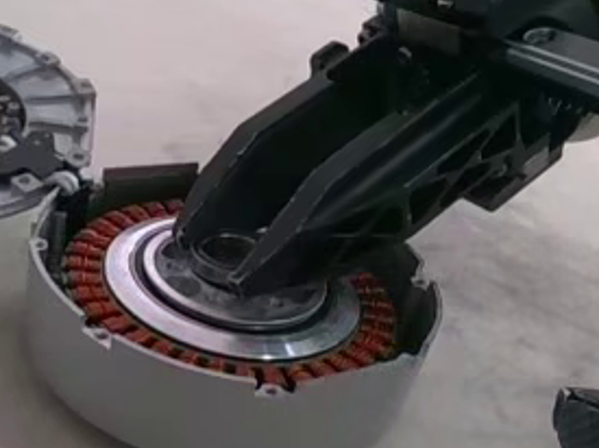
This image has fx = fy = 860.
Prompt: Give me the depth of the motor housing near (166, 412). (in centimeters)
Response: 15.0cm

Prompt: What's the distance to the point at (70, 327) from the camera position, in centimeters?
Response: 15.4cm

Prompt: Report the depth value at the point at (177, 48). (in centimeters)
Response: 37.1cm

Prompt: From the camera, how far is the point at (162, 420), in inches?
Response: 6.0in

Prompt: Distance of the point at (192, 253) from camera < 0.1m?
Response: No

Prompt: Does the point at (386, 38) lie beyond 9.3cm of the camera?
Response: Yes

